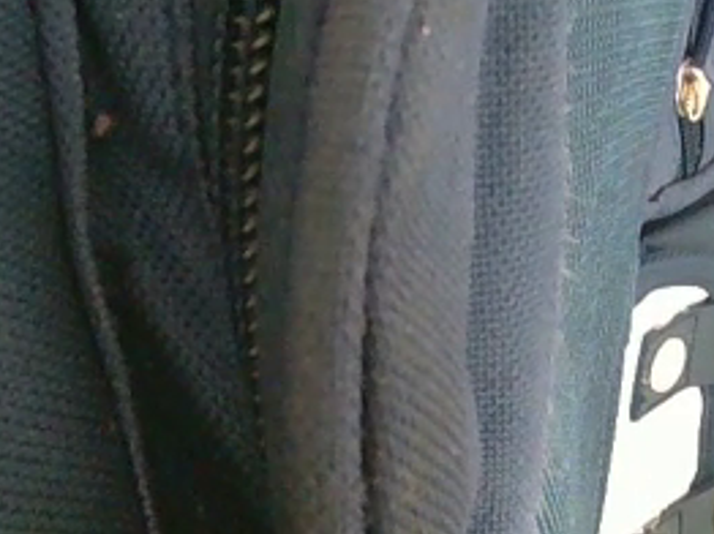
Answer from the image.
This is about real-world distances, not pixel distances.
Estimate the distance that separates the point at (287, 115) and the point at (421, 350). 18 mm
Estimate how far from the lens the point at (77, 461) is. It's roughly 77 mm from the lens.
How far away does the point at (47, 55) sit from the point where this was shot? The point at (47, 55) sits about 76 mm away.
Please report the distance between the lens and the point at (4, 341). Depth: 74 mm.
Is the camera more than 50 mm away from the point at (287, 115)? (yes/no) yes
